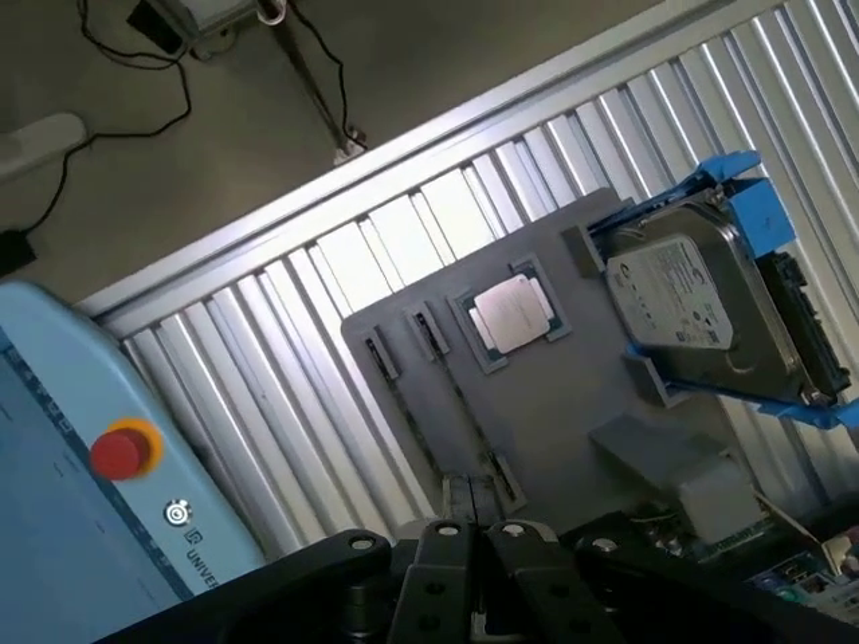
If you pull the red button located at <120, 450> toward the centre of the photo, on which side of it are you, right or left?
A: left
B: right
B
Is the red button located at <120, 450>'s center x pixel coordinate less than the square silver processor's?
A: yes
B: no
A
